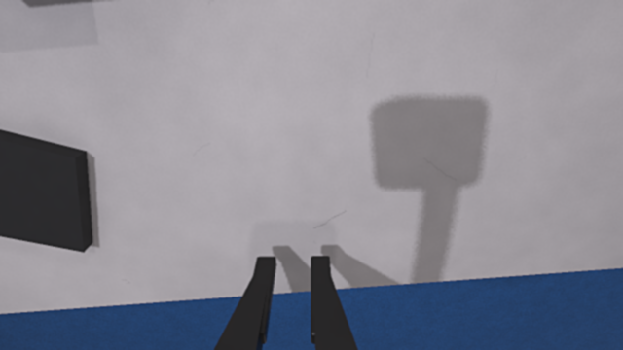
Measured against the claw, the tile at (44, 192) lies left.
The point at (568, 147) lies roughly 136 mm from the fingertips.
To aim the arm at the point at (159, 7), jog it 43 mm to the left and 106 mm up.
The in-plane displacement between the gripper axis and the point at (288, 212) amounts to 3 mm to the left and 18 mm up.
